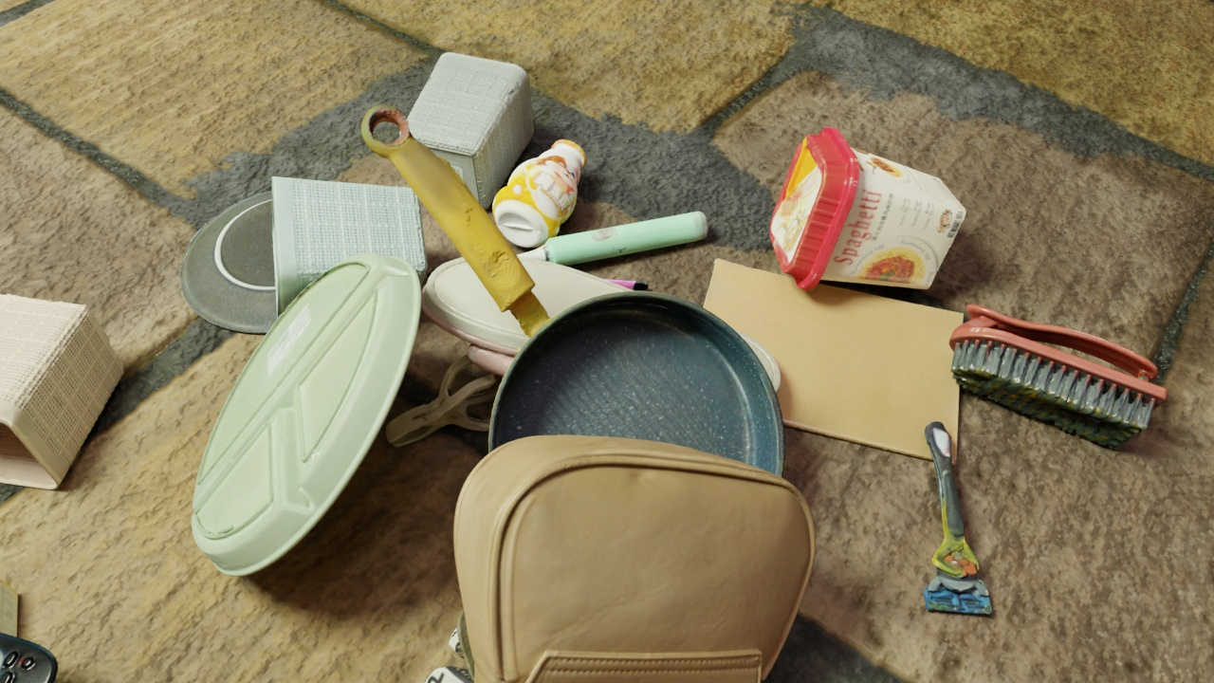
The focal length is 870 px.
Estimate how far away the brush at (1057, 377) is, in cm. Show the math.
Edges: (953, 332), (1152, 411)
Real span across the line of sight ≈ 16.2 cm
Apparent span = √((1152 - 953)² + (411 - 332)²) = 214 px
Depth = focal length · real span / apparent span = 870 · 16.2 / 214 = 65.9 cm
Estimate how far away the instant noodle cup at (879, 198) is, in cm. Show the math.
Edges: (782, 186), (941, 264)
Real span across the line of sight ≈ 14.7 cm
Apparent span = √((941 - 782)² + (264 - 186)²) = 177 px
Depth = focal length · real span / apparent span = 870 · 14.7 / 177 = 72.3 cm
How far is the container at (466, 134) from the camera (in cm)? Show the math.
Edges: (515, 63), (451, 166)
Real span across the line of sight ≈ 11.2 cm
Apparent span = √((515 - 451)² + (166 - 63)²) = 121 px
Depth = focal length · real span / apparent span = 870 · 11.2 / 121 = 80.5 cm
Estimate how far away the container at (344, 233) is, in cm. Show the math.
Edges: (272, 243), (424, 243)
Real span across the line of sight ≈ 12.1 cm
Apparent span = 424 - 272 = 152 px
Depth = focal length · real span / apparent span = 870 · 12.1 / 152 = 69.3 cm
